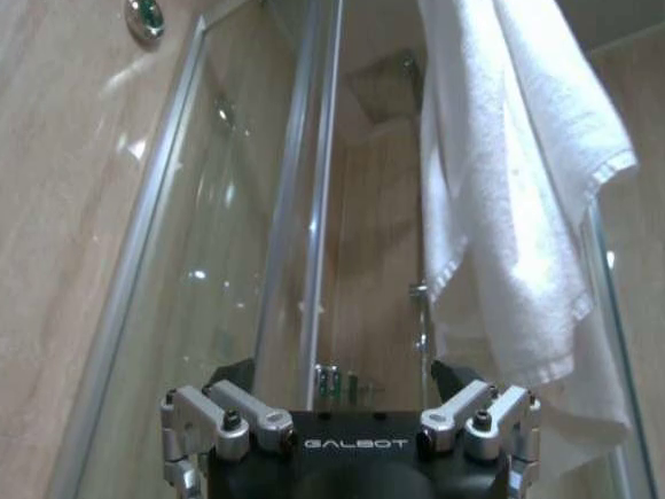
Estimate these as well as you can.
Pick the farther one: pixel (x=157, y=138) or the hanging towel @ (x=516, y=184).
pixel (x=157, y=138)

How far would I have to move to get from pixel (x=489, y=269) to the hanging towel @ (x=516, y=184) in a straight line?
100 mm

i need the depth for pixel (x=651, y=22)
1271 mm

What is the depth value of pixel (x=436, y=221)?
498 mm

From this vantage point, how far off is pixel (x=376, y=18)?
1102 mm

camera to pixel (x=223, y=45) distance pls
999 mm

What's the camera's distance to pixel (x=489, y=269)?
416 mm

